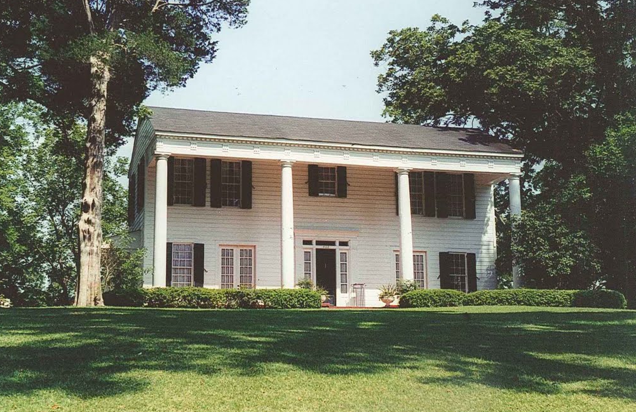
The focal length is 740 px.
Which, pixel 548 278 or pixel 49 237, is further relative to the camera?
pixel 49 237

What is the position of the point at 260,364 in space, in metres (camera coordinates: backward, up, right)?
(-8.84, -1.90, -0.69)

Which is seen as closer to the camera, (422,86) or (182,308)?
(182,308)

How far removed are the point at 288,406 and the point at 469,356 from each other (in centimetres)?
323

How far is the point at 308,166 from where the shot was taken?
2683 cm

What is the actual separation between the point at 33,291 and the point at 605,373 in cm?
3140

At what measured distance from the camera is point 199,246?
2519 cm

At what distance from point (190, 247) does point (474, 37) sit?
49.5 feet

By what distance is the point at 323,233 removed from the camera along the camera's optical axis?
26.9 metres

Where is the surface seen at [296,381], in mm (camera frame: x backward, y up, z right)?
(-8200, -1948, -240)

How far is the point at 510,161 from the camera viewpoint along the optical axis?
27.6m

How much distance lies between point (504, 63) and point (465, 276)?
8.89 metres

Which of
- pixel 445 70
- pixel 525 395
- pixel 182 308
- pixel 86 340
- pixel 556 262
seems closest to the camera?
pixel 525 395

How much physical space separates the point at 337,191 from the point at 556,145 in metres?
10.7

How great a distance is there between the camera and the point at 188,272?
25.1m

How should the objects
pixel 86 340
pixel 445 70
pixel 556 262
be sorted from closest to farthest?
pixel 86 340, pixel 556 262, pixel 445 70

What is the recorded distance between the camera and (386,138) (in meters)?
27.2

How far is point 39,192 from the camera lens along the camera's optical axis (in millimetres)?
34817

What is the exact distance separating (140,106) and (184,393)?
18.8 metres

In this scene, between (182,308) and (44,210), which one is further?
(44,210)

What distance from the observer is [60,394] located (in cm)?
734

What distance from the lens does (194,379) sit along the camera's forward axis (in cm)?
810

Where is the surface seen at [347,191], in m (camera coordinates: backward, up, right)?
(-27.42, 0.56, 1.09)
